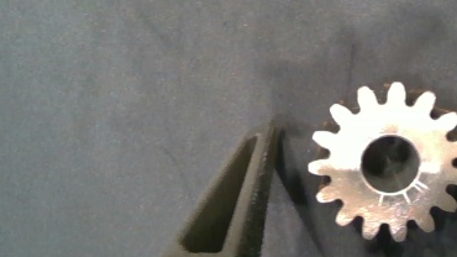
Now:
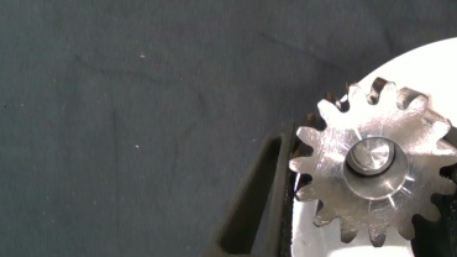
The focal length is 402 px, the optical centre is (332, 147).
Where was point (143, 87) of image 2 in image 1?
[399, 19]
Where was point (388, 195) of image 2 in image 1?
moved
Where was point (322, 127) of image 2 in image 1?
on the gripper
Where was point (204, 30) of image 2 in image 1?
out of view
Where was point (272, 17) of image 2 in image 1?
out of view
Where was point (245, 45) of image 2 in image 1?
out of view
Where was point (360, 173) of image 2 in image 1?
moved
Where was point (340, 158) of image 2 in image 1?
moved
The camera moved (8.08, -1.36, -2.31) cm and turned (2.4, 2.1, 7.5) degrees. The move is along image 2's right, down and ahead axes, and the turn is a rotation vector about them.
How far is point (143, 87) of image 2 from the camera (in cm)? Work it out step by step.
In image 1: (399, 19)
Lens distortion: small
Without the rotation = (399, 19) rotated by (-2.4, -2.1, -7.5) degrees = (367, 31)
Shift in x = 367 − 143 = 224 px
Pixels from centre = 367 − 332 = 35 px
Depth = (focal length × move right − pixels from centre × move ahead) / shift = (402 × 8.08 − 35 × (-2.31)) / 224 = (3248.16 − (-80.85)) / 224 = 3329.01 / 224 = 14.9 cm
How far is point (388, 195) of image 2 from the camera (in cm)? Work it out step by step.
In image 1: it moved, so can't triangulate
Depth by eye ≈ 10.4 cm
